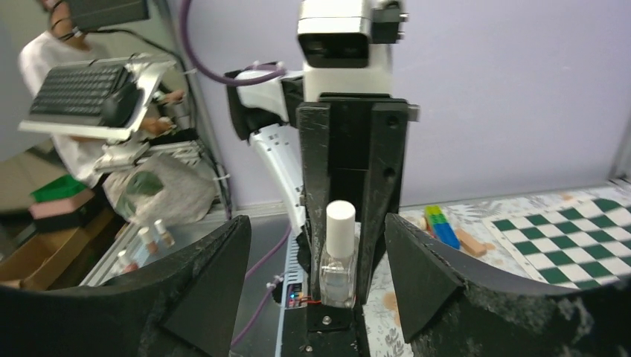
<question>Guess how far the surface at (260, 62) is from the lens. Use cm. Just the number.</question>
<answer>69.7</answer>
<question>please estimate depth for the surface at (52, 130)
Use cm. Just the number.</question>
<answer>70.8</answer>
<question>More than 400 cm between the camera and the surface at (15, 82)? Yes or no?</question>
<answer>No</answer>
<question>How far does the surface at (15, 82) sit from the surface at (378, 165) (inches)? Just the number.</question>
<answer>101.8</answer>
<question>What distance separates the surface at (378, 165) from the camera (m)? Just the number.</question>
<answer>0.202</answer>
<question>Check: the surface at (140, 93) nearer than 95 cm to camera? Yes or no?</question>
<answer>Yes</answer>
